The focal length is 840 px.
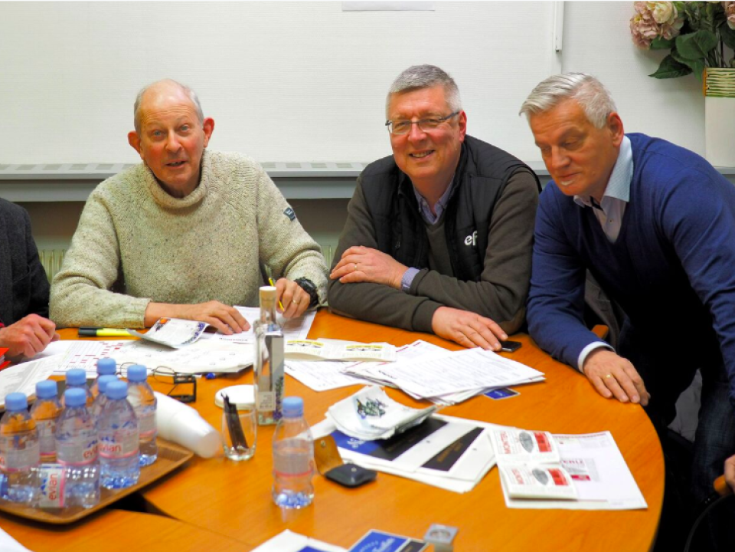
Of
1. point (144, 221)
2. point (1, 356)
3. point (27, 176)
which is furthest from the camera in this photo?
point (27, 176)

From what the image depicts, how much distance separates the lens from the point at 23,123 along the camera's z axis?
325cm

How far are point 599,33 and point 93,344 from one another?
2.43m

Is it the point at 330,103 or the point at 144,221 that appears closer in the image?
the point at 144,221

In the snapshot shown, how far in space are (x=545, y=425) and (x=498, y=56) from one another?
2.17 meters

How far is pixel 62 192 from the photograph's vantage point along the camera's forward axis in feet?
10.4

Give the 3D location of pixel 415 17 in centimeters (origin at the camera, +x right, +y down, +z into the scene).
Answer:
(19, -104, 339)

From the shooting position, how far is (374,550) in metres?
1.17

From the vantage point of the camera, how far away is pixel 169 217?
259 cm

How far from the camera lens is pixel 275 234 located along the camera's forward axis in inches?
107

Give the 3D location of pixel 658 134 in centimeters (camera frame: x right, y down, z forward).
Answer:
(123, -60, 358)

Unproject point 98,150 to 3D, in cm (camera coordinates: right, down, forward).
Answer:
(-108, -50, 332)

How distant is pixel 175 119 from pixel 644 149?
1.31 m

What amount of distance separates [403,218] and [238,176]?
1.82 ft

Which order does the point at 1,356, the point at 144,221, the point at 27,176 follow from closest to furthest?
1. the point at 1,356
2. the point at 144,221
3. the point at 27,176

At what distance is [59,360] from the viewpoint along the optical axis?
6.35 ft

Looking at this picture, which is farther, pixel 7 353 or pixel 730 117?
pixel 730 117

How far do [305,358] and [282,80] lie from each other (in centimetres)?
167

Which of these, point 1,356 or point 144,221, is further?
point 144,221

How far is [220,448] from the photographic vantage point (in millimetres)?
1489

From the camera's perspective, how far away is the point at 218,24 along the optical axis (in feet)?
10.8

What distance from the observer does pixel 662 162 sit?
6.61 feet

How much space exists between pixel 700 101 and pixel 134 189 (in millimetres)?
2375
